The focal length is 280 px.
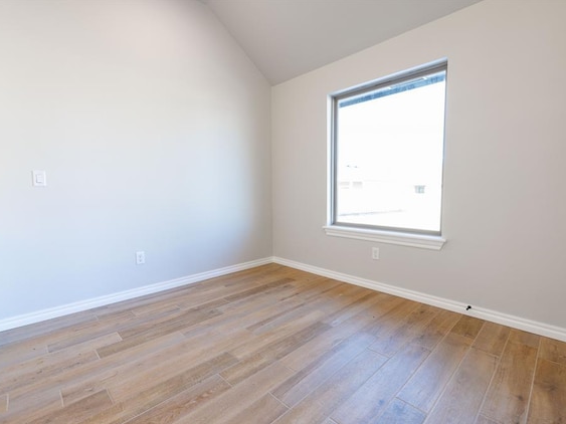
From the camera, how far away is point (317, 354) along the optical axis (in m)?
1.72

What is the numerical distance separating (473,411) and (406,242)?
4.75 ft

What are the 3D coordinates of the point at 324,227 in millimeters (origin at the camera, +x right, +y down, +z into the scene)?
(472, 181, 3241)

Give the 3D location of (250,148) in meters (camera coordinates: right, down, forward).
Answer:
(-0.41, -0.81, 3.52)

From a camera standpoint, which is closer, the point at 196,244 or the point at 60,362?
the point at 60,362

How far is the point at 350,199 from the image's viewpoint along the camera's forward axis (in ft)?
10.7

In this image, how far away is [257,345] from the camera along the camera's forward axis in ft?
5.95

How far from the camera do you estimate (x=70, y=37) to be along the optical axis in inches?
86.0

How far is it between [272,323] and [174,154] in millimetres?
1906

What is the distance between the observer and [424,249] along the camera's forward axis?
96.9 inches

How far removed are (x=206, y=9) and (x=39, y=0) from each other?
1509 mm

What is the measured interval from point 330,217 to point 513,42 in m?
2.08

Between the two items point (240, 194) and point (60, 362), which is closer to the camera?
point (60, 362)

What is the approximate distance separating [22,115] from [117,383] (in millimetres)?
2012

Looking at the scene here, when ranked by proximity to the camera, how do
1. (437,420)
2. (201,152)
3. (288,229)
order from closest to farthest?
1. (437,420)
2. (201,152)
3. (288,229)

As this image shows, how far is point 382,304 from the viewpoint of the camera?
2432mm

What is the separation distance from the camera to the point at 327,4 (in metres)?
2.50

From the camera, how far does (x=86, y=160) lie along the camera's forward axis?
2304 millimetres

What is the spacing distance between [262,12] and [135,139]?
5.94 ft

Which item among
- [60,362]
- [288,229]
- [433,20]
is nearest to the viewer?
[60,362]

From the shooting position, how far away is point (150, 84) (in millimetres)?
2628

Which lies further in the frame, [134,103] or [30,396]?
[134,103]

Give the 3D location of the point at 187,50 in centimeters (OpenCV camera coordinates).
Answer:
(-99, -167, 287)
